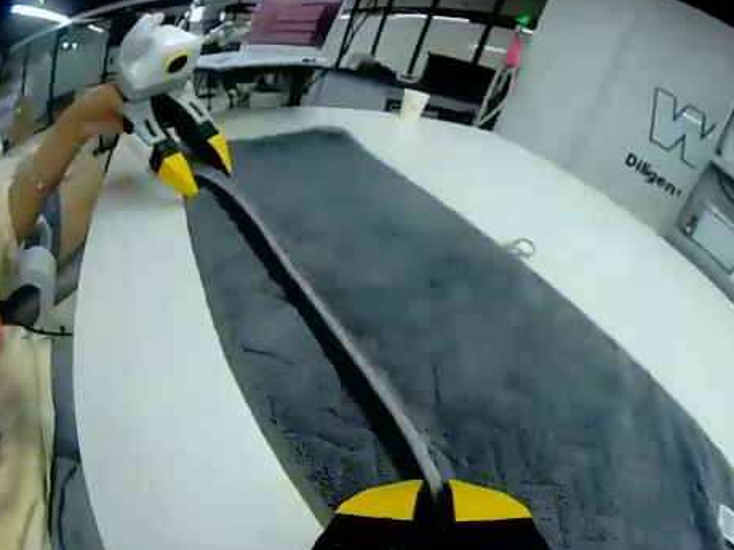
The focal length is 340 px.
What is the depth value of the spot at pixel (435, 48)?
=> I'd estimate 3621 millimetres.
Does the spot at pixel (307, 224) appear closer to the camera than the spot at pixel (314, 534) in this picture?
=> No.
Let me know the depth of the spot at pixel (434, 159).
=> Close to 562 millimetres.
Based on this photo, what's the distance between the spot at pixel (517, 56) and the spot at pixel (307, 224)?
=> I'd say 2804 millimetres.
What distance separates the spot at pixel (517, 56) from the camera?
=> Roughly 2119 millimetres.
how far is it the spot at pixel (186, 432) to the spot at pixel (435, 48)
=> My estimate is 4711 millimetres.
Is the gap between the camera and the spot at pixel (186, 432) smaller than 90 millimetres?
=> No.
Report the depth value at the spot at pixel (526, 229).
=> The camera is 399 millimetres from the spot at pixel (526, 229).
